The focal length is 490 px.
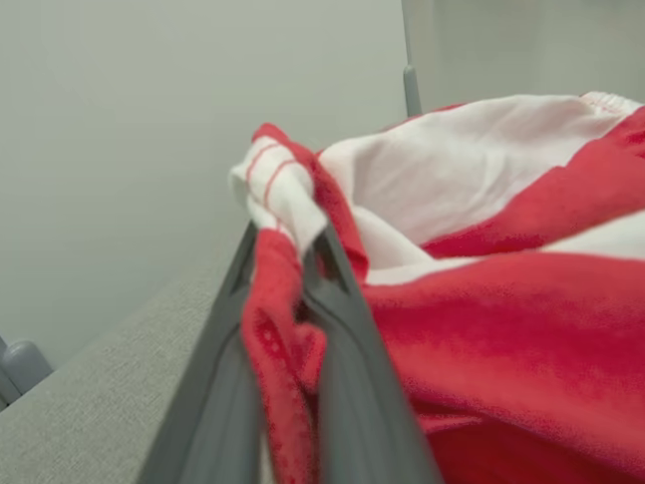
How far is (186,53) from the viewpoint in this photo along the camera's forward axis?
66.0 cm

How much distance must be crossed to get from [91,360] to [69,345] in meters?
0.344

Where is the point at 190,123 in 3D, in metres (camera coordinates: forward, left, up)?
(0.697, 0.196, 0.178)

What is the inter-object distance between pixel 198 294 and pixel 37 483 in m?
0.161

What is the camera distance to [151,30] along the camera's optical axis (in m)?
0.610

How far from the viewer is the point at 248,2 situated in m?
0.722

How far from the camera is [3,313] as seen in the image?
1.837 feet

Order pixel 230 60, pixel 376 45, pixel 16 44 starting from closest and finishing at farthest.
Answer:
pixel 16 44 → pixel 230 60 → pixel 376 45

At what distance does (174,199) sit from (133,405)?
45.7 centimetres

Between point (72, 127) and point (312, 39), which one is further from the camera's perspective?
point (312, 39)

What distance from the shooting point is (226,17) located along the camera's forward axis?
0.696 m

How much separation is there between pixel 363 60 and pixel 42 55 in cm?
64.5

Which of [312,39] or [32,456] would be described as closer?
[32,456]

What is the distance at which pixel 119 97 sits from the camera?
0.599 meters

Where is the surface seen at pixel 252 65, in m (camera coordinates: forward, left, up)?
(0.760, 0.112, 0.288)

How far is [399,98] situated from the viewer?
3.673 feet

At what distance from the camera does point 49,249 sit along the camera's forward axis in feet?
1.911

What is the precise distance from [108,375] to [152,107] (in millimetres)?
430

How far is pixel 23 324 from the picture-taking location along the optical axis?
1.910 feet

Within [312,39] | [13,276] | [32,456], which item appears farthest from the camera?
[312,39]

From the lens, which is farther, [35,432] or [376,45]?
[376,45]

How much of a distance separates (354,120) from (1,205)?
2.256 feet

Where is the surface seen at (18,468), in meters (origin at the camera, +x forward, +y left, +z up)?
(0.275, 0.177, -0.133)
